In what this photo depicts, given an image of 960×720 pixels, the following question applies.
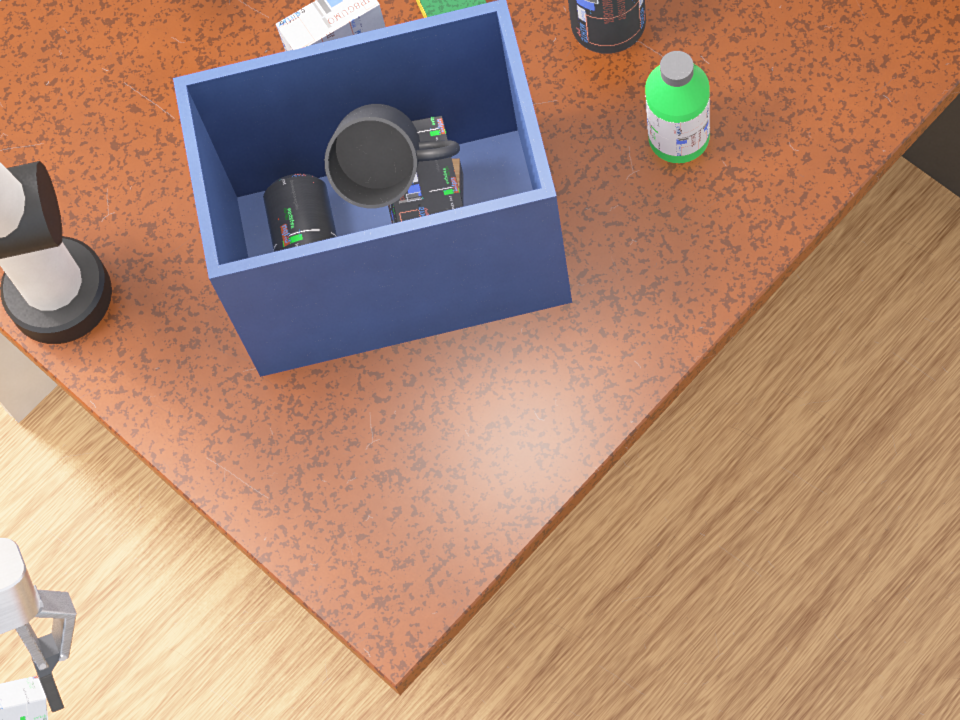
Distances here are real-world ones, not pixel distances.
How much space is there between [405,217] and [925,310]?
1.093 meters

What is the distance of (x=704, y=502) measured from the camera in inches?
106.99

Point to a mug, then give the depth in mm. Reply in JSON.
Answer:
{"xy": [378, 155], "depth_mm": 1912}

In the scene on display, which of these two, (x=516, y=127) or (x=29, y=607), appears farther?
(x=516, y=127)

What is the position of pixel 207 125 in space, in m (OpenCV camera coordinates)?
(-0.247, -0.213, 1.929)

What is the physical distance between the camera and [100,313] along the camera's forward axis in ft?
6.610

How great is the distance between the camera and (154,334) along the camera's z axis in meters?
2.016

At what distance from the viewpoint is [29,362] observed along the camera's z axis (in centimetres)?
277.9

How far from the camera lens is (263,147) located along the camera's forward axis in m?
1.985

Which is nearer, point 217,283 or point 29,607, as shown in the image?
point 29,607

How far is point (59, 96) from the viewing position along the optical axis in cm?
212.8

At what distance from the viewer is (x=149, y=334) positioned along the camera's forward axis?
2.017 m

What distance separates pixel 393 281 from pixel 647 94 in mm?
303

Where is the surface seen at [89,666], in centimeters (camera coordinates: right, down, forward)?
(-49.9, 39.2, 271.7)

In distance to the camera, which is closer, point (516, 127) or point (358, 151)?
point (358, 151)

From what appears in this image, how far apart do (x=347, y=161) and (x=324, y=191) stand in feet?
0.324

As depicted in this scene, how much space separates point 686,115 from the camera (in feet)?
6.383

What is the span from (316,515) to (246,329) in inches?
7.20
